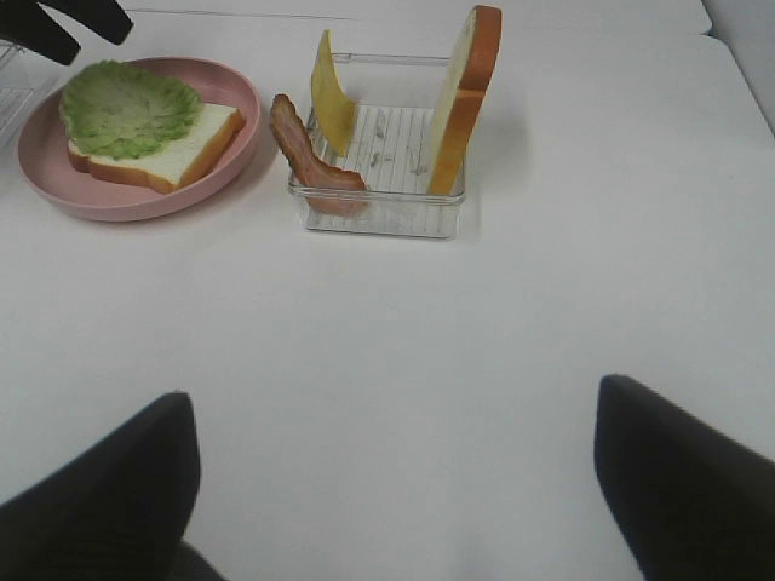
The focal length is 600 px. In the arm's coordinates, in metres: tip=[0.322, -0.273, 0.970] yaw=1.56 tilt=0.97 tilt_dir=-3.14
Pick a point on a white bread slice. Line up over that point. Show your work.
White bread slice: at (187, 157)
Going straight down, the gripper lands: below the image
Gap right in the image: about -0.163 m
Gap up in the image: about 0.322 m
Image right, in the arm's axes = (cos(yaw), sin(yaw)) = (cos(1.56), sin(1.56)) = (0.011, 1.000)
Image up, in the arm's axes = (-sin(yaw), cos(yaw)) = (-1.000, 0.011)
Move = gap right * image right + gap up * image up = -0.163 * (0.011, 1.000) + 0.322 * (-1.000, 0.011) = (-0.324, -0.159) m
Target = tip + move = (0.322, -0.273) + (-0.324, -0.159) = (-0.002, -0.432) m
Distance to move = sqrt((-0.324)^2 + (-0.159)^2) = 0.361 m
Already lined up (within 0.02 m)? 0.361 >= 0.02, so no
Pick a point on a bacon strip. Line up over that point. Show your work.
Bacon strip: at (313, 172)
Going straight down, the gripper lands: below the image
Gap right in the image: about -0.053 m
Gap up in the image: about 0.278 m
Image right, in the arm's axes = (cos(yaw), sin(yaw)) = (cos(1.56), sin(1.56)) = (0.011, 1.000)
Image up, in the arm's axes = (-sin(yaw), cos(yaw)) = (-1.000, 0.011)
Move = gap right * image right + gap up * image up = -0.053 * (0.011, 1.000) + 0.278 * (-1.000, 0.011) = (-0.279, -0.050) m
Target = tip + move = (0.322, -0.273) + (-0.279, -0.050) = (0.043, -0.323) m
Distance to move = sqrt((-0.279)^2 + (-0.050)^2) = 0.283 m
Already lined up (within 0.02 m)? 0.283 >= 0.02, so no
